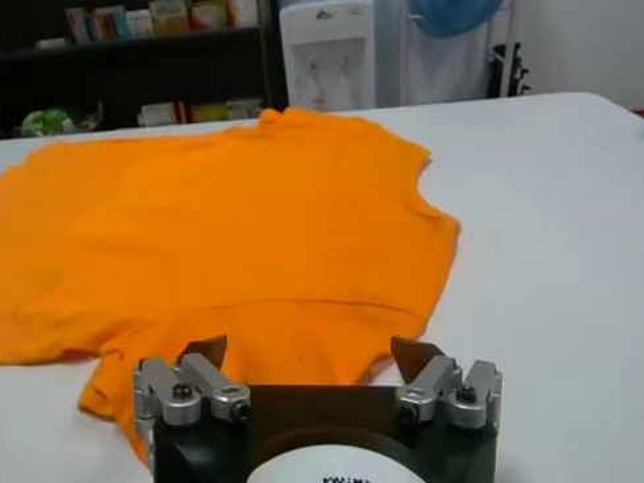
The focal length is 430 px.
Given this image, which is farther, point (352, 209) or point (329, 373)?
point (352, 209)

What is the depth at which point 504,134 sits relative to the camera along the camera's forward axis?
0.51 metres

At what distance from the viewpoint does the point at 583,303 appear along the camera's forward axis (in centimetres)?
26.8

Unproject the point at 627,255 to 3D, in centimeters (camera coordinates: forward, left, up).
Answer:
(30.6, -20.6, -0.9)

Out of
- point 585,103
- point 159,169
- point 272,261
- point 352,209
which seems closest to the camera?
point 272,261

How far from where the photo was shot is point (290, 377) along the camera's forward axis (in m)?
0.23

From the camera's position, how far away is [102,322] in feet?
0.89

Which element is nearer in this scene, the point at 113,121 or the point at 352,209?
the point at 352,209

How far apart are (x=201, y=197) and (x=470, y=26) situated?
122.6 cm

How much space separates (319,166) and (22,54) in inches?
67.07

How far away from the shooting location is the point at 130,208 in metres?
0.42

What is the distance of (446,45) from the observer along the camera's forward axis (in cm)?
172.6

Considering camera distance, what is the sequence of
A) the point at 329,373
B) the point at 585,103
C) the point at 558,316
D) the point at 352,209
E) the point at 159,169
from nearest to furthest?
the point at 329,373, the point at 558,316, the point at 352,209, the point at 159,169, the point at 585,103

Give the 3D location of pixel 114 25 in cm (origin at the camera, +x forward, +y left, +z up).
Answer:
(164.6, 82.8, 86.1)

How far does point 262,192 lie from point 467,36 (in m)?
1.60

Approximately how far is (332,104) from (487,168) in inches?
45.35

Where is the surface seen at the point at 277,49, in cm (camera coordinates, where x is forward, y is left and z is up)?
(166.9, 17.8, 75.1)

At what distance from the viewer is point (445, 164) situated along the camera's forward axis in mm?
453

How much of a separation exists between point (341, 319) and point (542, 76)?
73.17 inches

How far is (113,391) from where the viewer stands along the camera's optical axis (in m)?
0.22

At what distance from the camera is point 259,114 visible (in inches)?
69.15

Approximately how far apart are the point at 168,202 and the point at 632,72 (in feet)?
6.49

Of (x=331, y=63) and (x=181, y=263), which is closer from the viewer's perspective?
(x=181, y=263)
